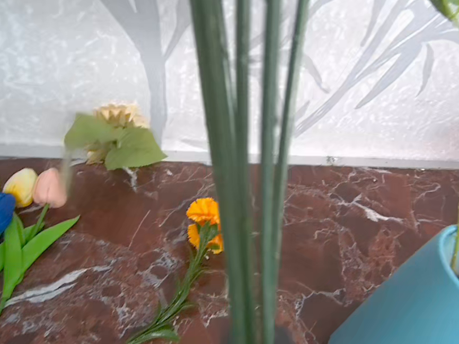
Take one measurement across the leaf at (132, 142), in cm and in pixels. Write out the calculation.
Actual size ≈ 5.5 cm
Opposite edges: (131, 127), (135, 167)
Apparent size = √((135 - 131)² + (167 - 127)²) = 40 px
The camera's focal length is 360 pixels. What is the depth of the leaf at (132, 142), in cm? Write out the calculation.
Depth = focal length × actual size / apparent size = 360 × 5.5 / 40 = 49.5 cm
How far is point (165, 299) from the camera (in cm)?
41.1
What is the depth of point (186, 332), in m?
0.392
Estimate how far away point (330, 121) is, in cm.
64.1
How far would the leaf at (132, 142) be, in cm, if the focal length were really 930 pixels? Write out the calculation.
Depth = focal length × actual size / apparent size = 930 × 5.5 / 40 = 127.9 cm
